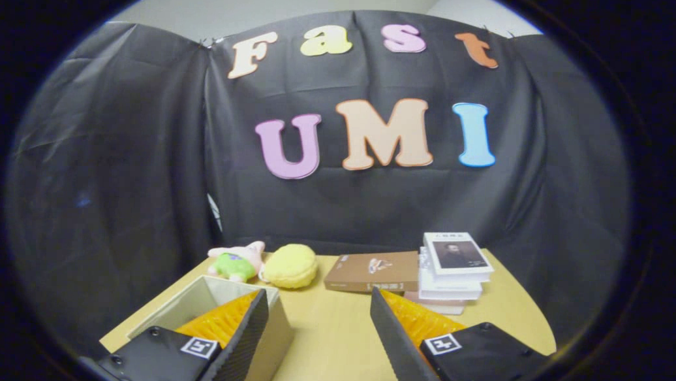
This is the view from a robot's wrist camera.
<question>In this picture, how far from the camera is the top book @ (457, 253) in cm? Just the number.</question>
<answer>51.9</answer>
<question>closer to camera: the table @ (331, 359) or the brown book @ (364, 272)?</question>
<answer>table</answer>
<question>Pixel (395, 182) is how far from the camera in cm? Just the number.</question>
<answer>86.9</answer>
